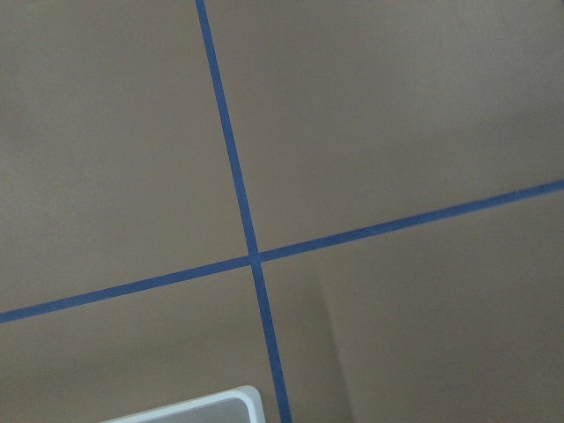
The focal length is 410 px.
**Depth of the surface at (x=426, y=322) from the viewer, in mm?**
381

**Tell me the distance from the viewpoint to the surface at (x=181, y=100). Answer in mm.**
453

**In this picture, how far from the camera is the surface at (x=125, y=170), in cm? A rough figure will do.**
43

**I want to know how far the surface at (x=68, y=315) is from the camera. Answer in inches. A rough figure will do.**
16

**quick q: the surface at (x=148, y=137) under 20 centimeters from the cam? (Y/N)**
N

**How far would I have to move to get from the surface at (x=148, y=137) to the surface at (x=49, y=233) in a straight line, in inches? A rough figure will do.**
6

